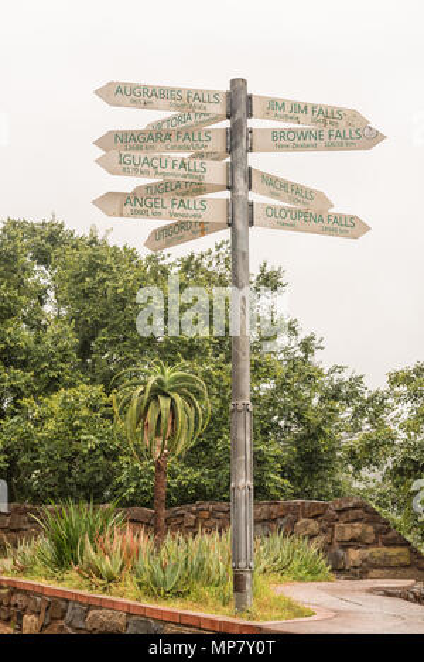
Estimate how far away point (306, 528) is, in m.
11.74
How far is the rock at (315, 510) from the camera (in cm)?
1182.0
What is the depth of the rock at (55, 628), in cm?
797.7
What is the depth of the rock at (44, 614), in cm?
819.9
